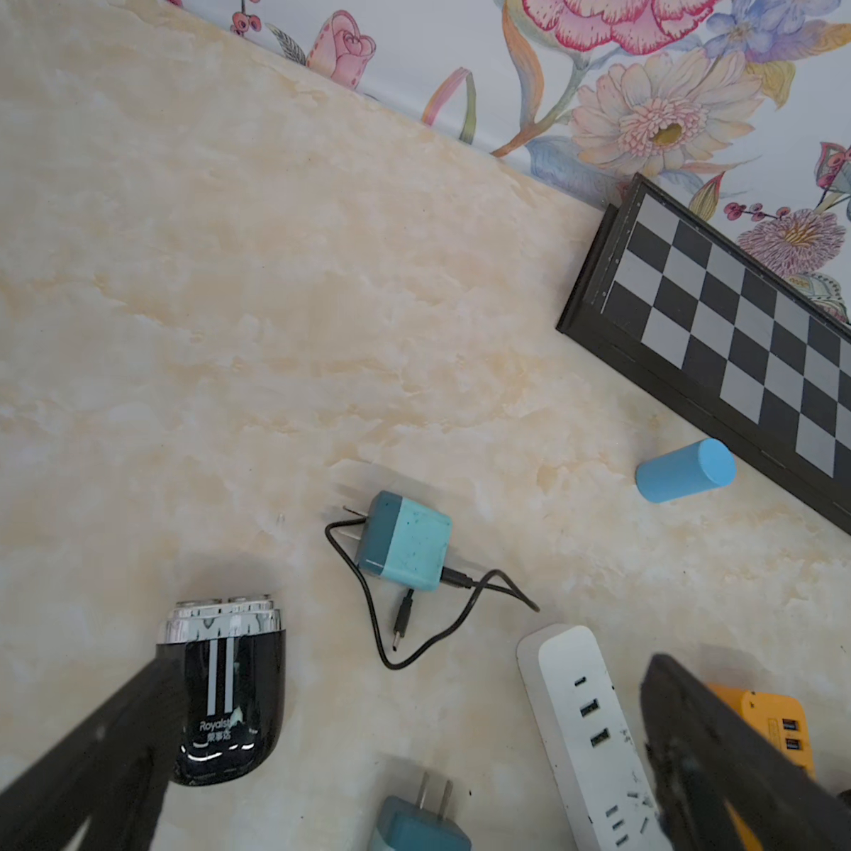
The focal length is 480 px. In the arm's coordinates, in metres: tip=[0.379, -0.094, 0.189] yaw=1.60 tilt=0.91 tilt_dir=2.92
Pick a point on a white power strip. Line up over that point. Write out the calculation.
White power strip: pixel (581, 708)
Spot straight below the gripper: (313, 654)
Gap right in the picture ≈ 0.141 m
Gap up in the picture ≈ -0.026 m
Picture right, in the arm's axes = (cos(yaw), sin(yaw)) = (cos(1.60), sin(1.60)) = (-0.029, 1.000)
Picture up, in the arm's axes = (-sin(yaw), cos(yaw)) = (-1.000, -0.029)
Move = gap right * picture right + gap up * picture up = 0.141 * (-0.029, 1.000) + (-0.026) * (-1.000, -0.029) = (0.022, 0.142) m
Target = tip + move = (0.379, -0.094) + (0.022, 0.142) = (0.401, 0.048) m
Distance to move = sqrt(0.022^2 + 0.142^2) = 0.144 m
Already lined up (within 0.02 m)? 0.144 >= 0.02, so no
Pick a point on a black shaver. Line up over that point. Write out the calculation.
Black shaver: pixel (223, 699)
Spot straight below the gripper: (313, 654)
Gap right in the picture ≈ -0.041 m
Gap up in the picture ≈ -0.015 m
Picture right, in the arm's axes = (cos(yaw), sin(yaw)) = (cos(1.60), sin(1.60)) = (-0.029, 1.000)
Picture up, in the arm's axes = (-sin(yaw), cos(yaw)) = (-1.000, -0.029)
Move = gap right * picture right + gap up * picture up = -0.041 * (-0.029, 1.000) + (-0.015) * (-1.000, -0.029) = (0.016, -0.041) m
Target = tip + move = (0.379, -0.094) + (0.016, -0.041) = (0.395, -0.135) m
Distance to move = sqrt(0.016^2 + (-0.041)^2) = 0.044 m
Already lined up (within 0.02 m)? 0.044 >= 0.02, so no
